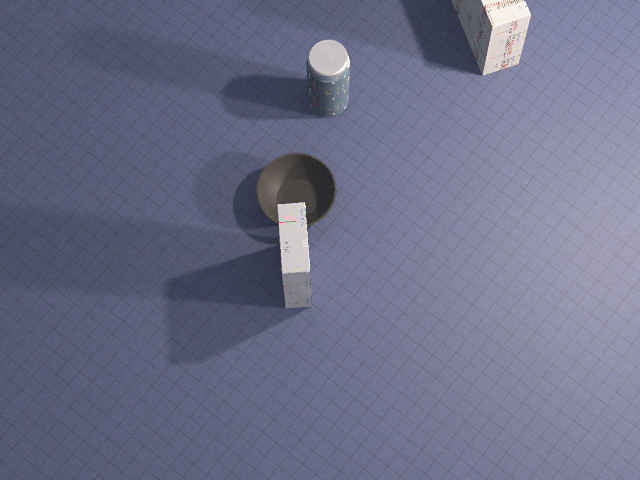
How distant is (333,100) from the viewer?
232.3cm

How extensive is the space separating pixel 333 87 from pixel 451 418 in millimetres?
507

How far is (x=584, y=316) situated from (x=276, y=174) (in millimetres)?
499

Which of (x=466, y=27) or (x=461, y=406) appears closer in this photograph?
(x=461, y=406)

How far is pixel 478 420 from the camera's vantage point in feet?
7.326

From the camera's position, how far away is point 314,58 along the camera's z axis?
88.59 inches

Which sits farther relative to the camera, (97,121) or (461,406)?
(97,121)

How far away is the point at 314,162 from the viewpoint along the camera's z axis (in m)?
2.326

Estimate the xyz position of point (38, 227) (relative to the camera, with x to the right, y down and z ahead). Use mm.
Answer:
(-419, -19, 2334)

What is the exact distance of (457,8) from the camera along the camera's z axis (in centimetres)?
242.1

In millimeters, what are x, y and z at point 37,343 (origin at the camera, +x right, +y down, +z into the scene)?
(-411, 150, 2277)

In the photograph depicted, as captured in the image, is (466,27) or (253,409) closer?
(253,409)

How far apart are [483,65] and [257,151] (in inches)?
14.44

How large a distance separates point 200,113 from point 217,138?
4.9cm

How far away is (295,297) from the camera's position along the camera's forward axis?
2239mm

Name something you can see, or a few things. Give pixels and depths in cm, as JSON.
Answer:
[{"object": "jar", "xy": [328, 78], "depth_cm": 225.2}]

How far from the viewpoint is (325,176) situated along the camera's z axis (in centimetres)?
232.7

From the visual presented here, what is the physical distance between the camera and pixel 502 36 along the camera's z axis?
228.9 cm
